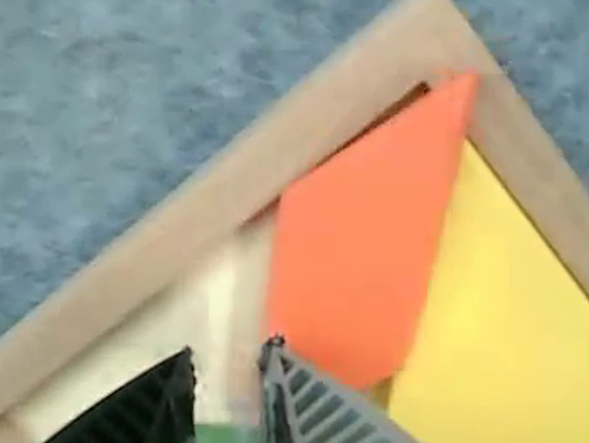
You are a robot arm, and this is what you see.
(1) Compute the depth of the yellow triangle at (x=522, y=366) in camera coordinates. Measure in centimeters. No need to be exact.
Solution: 14 cm.
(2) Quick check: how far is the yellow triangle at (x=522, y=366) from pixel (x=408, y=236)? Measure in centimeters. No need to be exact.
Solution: 3 cm.
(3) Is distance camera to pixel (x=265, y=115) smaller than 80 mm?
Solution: No.
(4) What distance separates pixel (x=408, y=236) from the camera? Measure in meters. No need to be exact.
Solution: 0.12 m.
